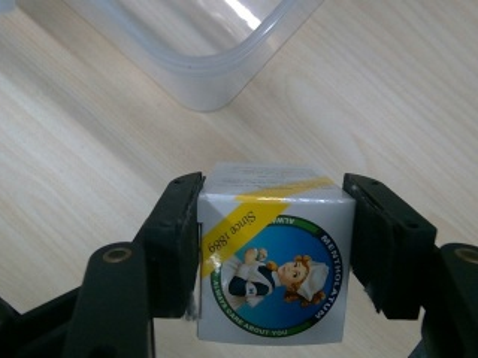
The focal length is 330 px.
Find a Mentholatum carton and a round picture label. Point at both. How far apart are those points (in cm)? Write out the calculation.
Mentholatum carton: pixel (277, 212), depth ≈ 8.2 cm
Round picture label: pixel (277, 282), depth ≈ 8.4 cm
Gap in the image plane ≈ 1.9 cm
Depth gap = 8.4 − 8.2 = 0.2 cm
Total distance = √(gap in the image plane² + depth gap²) = √(1.9² + 0.2²) = 1.9 cm
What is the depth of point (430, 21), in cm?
26.4
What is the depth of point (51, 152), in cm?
23.3
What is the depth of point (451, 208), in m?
0.261
